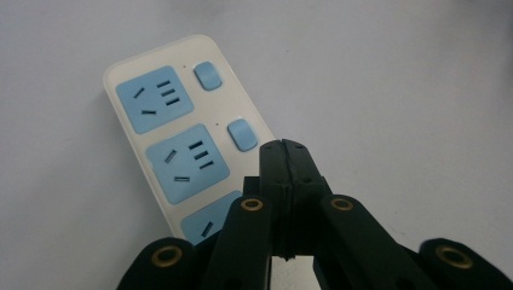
the blue switch at pixel (206, 71) est. width (cm) = 1
range to the power strip (cm) = 14
